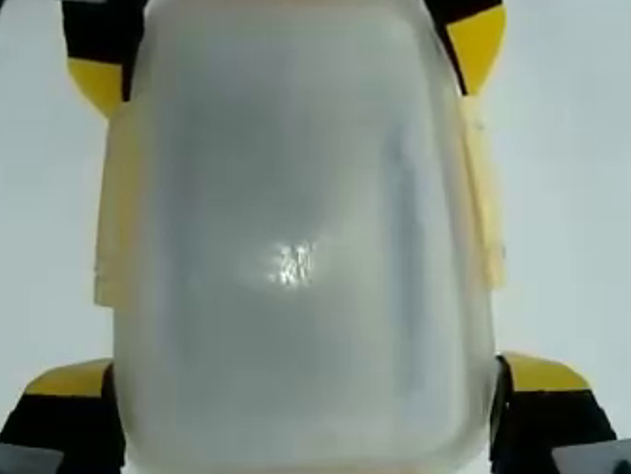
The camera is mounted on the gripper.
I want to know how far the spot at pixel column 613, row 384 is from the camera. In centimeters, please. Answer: Around 18.1 cm
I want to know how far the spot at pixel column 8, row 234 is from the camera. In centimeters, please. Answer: Around 16.7 cm
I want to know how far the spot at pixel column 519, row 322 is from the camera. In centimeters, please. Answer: Around 18.4 cm
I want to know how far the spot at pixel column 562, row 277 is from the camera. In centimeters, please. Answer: Around 19.0 cm
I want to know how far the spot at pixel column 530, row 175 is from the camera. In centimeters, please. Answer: Around 19.9 cm
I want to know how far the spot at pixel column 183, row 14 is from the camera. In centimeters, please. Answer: Around 12.9 cm
